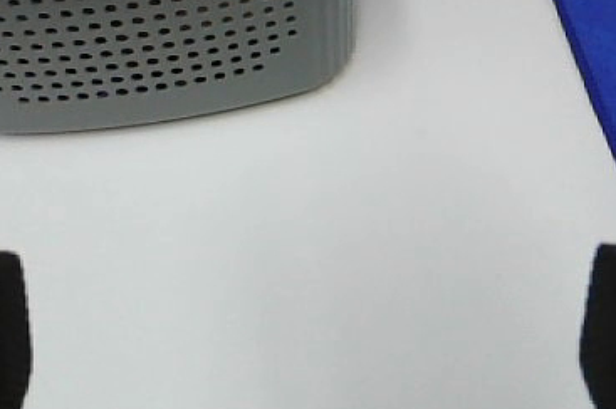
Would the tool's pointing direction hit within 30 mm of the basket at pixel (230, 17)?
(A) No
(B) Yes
(A)
